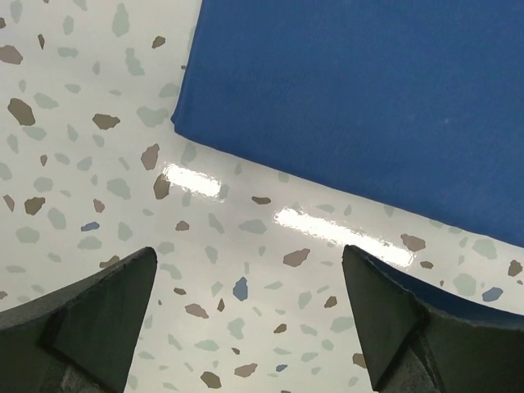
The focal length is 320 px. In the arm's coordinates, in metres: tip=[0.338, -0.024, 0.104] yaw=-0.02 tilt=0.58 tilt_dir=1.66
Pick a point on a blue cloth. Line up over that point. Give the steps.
Blue cloth: pixel (388, 102)
Where the gripper would land: (263, 199)
Offset right in the image ≈ 0.083 m
Offset up in the image ≈ 0.070 m
Image right, in the arm's axes = (cos(yaw), sin(yaw)) = (cos(-0.02), sin(-0.02)) = (1.000, -0.020)
Image up, in the arm's axes = (-sin(yaw), cos(yaw)) = (0.020, 1.000)
Move = offset right × image right + offset up × image up = 0.083 × (1.000, -0.020) + 0.070 × (0.020, 1.000) = (0.084, 0.068) m
Goal = tip + move = (0.338, -0.024) + (0.084, 0.068) = (0.422, 0.044) m
Length of the move = √(0.084² + 0.068²) = 0.108 m
Lined up already (within 0.02 m)? 0.108 ≥ 0.02, so no
